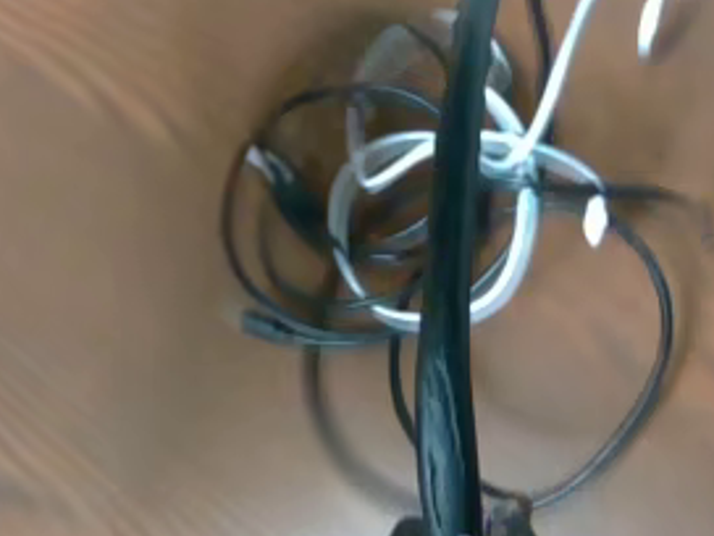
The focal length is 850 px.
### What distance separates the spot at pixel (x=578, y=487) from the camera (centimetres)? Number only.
34.1

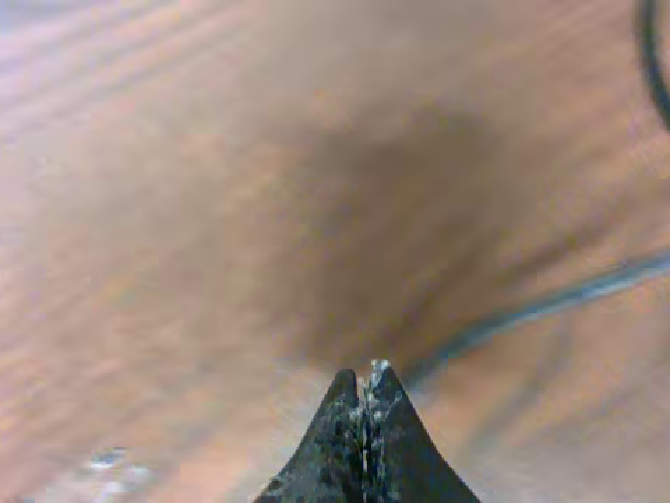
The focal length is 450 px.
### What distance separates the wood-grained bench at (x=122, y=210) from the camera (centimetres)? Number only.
18.8

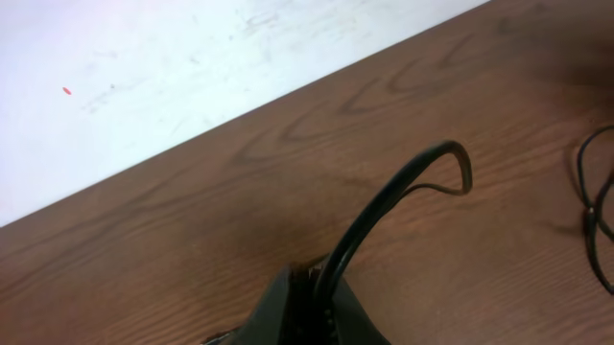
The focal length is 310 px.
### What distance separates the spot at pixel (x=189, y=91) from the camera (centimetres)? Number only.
51.0

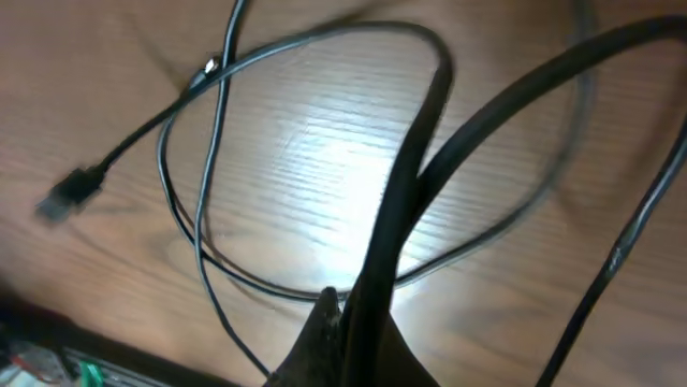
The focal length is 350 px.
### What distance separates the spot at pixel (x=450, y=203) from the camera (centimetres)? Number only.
19.1

